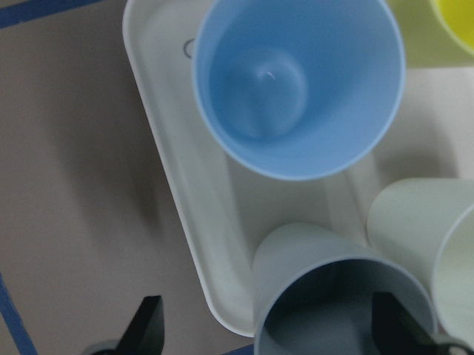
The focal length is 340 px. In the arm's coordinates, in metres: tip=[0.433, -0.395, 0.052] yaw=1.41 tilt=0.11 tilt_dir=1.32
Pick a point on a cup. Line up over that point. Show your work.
Cup: at (316, 280)
Spot straight below the gripper: (257, 280)
Error right in the image ≈ 0.041 m
Error up in the image ≈ -0.013 m
Image right, in the arm's axes = (cos(yaw), sin(yaw)) = (cos(1.41), sin(1.41)) = (0.160, 0.987)
Image up, in the arm's axes = (-sin(yaw), cos(yaw)) = (-0.987, 0.160)
Move = error right * image right + error up * image up = 0.041 * (0.160, 0.987) + (-0.013) * (-0.987, 0.160) = (0.019, 0.038) m
Goal = tip + move = (0.433, -0.395) + (0.019, 0.038) = (0.452, -0.357) m
Distance to move = sqrt(0.019^2 + 0.038^2) = 0.042 m
Already lined up (within 0.02 m)? 0.042 >= 0.02, so no
